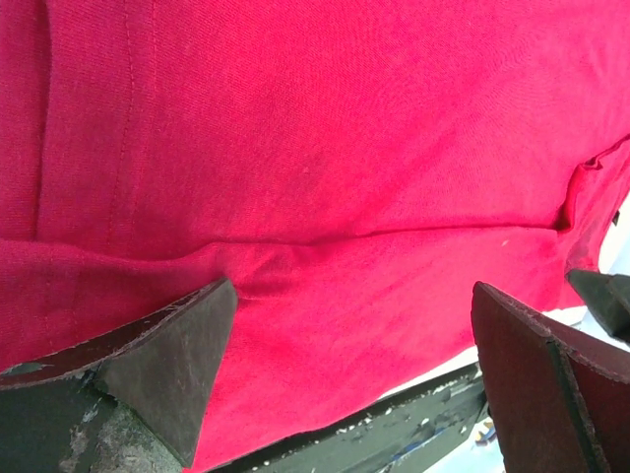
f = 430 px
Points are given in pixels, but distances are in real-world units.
Point (585, 387) from point (35, 152), distance? -> 0.126 metres.
Which is the far one, point (295, 341) or point (122, 365)? -> Point (295, 341).
Is point (140, 209) in front of point (585, 387), as seen from the camera? -> No.
Is the gap between the camera and point (388, 30) smaller than 0.06 metres? -> No.
